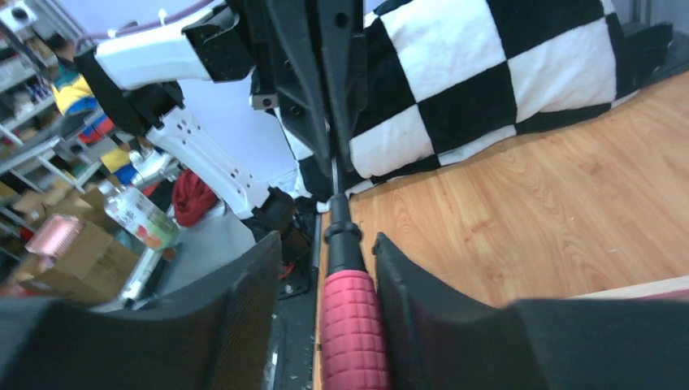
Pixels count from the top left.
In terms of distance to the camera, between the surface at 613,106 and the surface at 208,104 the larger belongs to the surface at 208,104.
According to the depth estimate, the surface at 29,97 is 3502 millimetres from the camera.
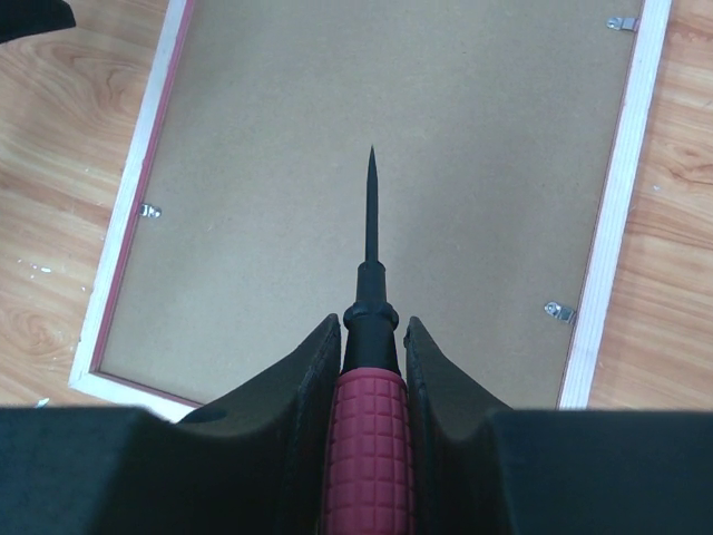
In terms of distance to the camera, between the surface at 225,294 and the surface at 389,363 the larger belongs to the surface at 225,294.
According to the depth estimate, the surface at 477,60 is 298 millimetres from the camera.
